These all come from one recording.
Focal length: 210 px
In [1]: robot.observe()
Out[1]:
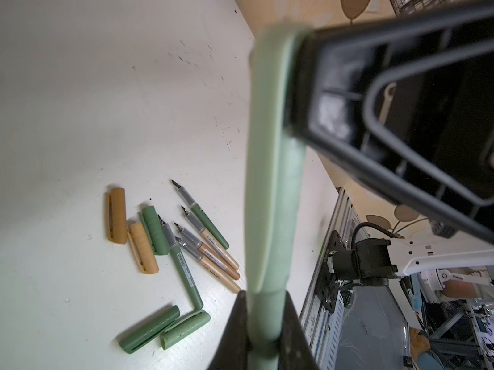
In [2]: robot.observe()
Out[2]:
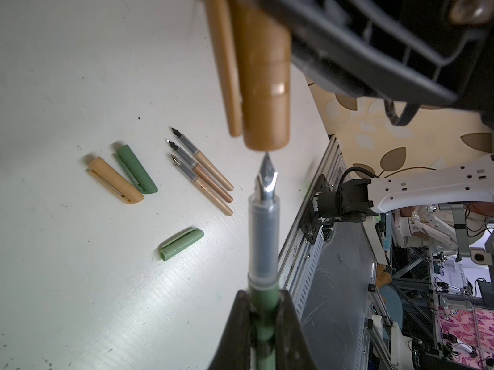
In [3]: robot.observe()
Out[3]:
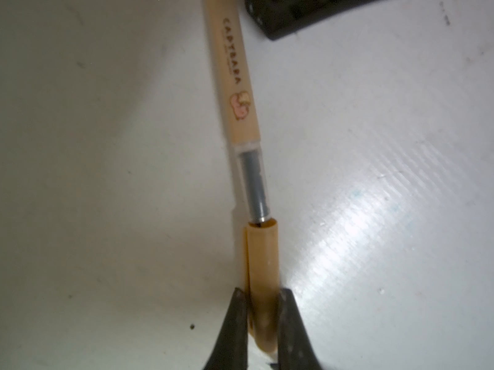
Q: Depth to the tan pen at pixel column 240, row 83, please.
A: 0.077 metres
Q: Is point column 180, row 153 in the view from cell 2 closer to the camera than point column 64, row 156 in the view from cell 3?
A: nope
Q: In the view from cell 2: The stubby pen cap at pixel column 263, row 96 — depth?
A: 0.046 metres
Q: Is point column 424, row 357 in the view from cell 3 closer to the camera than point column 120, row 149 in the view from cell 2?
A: yep
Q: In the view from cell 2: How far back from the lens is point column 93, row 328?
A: 0.207 metres
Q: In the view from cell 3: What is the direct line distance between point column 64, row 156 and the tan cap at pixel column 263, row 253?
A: 0.090 metres
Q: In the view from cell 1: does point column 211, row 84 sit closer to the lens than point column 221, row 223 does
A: nope
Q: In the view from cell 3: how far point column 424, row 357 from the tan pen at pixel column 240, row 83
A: 0.153 metres
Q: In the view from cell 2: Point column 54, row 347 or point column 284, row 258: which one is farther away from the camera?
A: point column 284, row 258
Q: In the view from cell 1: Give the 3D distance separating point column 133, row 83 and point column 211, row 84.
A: 0.149 metres
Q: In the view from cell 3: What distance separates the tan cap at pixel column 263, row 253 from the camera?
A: 0.086 metres
